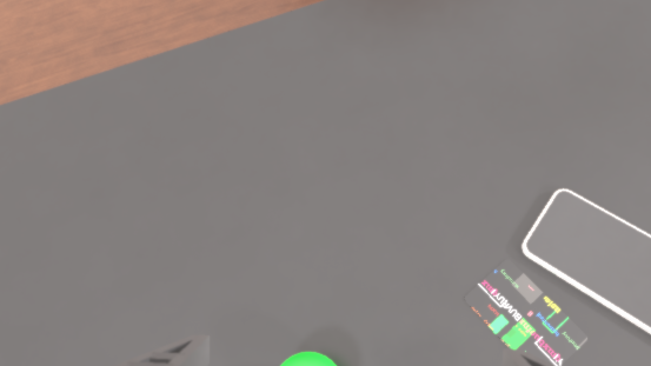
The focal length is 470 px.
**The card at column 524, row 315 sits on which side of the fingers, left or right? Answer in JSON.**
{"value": "right"}

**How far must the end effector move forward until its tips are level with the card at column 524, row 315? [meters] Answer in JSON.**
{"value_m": 0.282}

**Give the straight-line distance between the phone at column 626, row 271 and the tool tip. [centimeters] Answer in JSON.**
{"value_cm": 36.7}

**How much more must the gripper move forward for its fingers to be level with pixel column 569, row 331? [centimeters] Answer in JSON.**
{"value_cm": 27.3}

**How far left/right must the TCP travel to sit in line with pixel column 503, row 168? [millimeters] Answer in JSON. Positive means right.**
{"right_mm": 137}

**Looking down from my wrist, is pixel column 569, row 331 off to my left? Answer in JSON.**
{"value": false}

